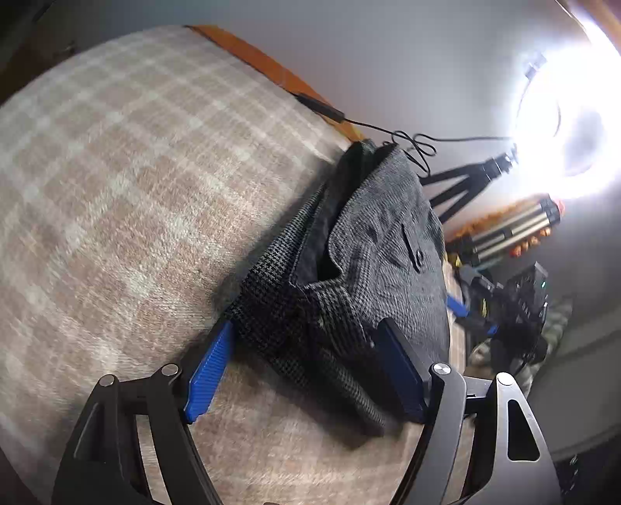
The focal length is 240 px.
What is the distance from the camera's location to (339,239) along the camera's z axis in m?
0.140

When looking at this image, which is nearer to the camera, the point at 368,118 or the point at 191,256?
the point at 191,256

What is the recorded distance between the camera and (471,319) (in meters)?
0.286

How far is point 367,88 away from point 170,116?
26.0cm

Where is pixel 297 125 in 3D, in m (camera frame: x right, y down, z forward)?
(-0.010, -0.138, 0.208)

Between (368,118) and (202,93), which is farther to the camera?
(368,118)

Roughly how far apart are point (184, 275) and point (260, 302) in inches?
1.71

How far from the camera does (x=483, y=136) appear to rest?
9.17 inches

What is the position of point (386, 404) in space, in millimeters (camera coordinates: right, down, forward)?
(63, 112, 153)

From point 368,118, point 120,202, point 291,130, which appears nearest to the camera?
point 120,202

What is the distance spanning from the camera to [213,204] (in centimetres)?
13.2

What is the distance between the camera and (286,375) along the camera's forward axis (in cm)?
12.7

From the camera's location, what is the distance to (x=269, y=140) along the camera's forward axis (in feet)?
0.578

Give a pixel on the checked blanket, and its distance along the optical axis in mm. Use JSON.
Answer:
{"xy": [117, 194], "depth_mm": 90}

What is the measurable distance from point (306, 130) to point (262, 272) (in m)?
0.176

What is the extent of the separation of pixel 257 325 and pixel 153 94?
0.568 ft

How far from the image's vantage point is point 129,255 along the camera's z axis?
92mm

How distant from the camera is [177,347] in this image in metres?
0.100
